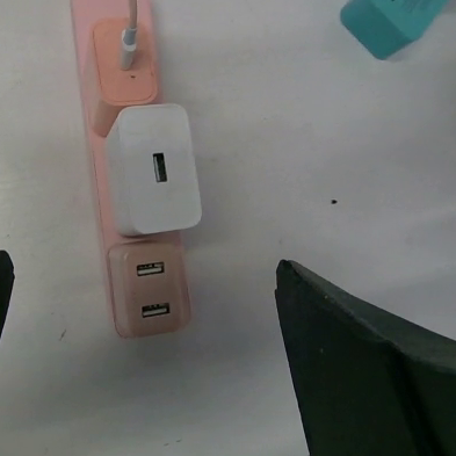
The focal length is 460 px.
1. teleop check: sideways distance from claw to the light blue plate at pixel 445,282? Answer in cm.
I don't see any light blue plate in this image.
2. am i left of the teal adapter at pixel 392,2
Yes
